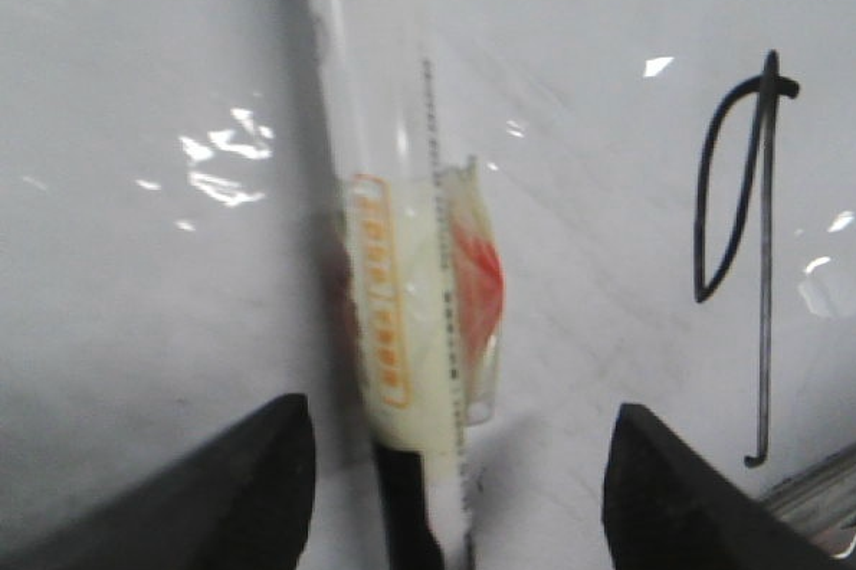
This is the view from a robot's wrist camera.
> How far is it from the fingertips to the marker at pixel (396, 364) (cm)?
2.5
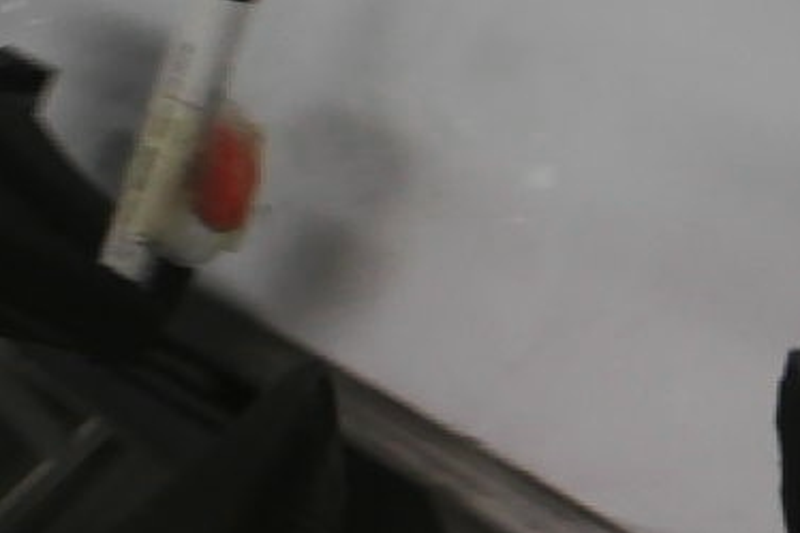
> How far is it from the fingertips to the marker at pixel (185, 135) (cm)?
18.1
